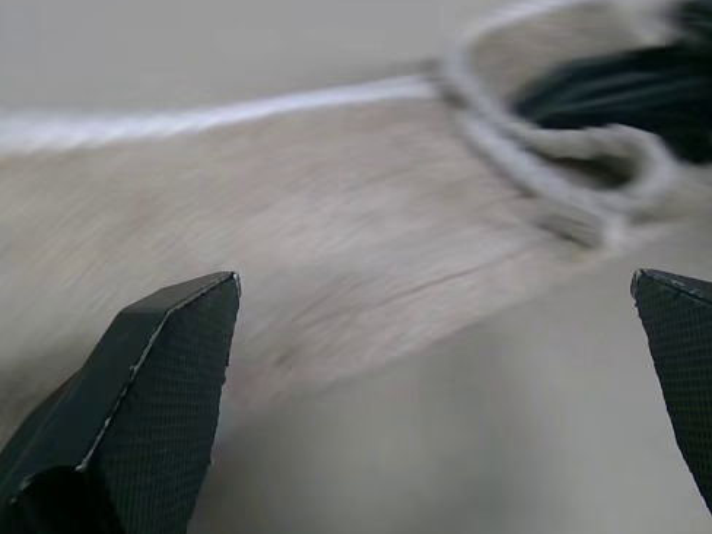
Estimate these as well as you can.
Distance of the point at (574, 92) from the lens?
approx. 21.1 centimetres
How far is the point at (178, 140) from where the picture was taken?
approx. 19.1 centimetres
Estimate the real-world distance between the point at (387, 101) and the point at (531, 248).
approx. 8.7 centimetres
How far is it from the point at (530, 226) over to the point at (13, 279)?
approx. 14.4 centimetres
Looking at this photo, is the point at (387, 101) or the point at (530, 226) farther from where the picture was taken?
the point at (387, 101)
How much distance separates the camera from the point at (13, 279)?
approx. 13.2 centimetres
